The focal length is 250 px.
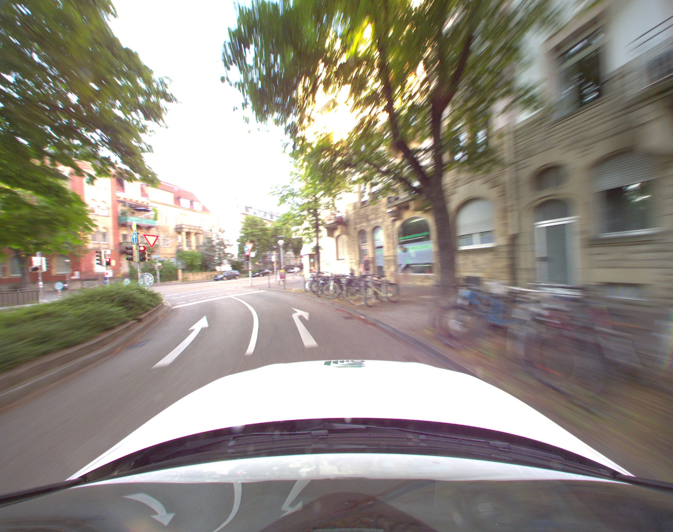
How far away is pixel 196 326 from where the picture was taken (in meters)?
7.30

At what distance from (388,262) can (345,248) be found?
16.1 ft

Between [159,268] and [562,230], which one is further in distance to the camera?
[159,268]

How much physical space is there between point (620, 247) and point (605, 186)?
5.34 feet

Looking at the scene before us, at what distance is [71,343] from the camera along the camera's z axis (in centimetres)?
500

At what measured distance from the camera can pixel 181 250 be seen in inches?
1798

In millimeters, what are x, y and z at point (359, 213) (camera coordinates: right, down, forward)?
(1310, -3600, 17963)

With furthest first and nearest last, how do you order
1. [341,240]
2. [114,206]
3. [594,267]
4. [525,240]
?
[114,206]
[341,240]
[525,240]
[594,267]

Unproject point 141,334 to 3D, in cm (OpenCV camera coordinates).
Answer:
(-556, 191, 700)

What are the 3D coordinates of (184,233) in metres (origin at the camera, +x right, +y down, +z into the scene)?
(-28.65, -5.50, 45.95)

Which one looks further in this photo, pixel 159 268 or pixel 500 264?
pixel 159 268

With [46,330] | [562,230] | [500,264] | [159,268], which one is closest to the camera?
[46,330]

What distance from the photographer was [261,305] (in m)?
10.6

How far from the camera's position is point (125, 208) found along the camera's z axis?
38.6 metres

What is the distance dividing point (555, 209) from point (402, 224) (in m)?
7.95

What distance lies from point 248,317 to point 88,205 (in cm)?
597

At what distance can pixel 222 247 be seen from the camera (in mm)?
48825

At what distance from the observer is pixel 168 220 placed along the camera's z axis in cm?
4515

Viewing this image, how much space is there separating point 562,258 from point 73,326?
12.7 metres

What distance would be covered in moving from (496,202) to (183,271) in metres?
49.8

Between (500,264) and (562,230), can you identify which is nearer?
(562,230)

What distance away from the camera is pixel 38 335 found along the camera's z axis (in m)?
4.83

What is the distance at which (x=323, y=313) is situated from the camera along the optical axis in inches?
324
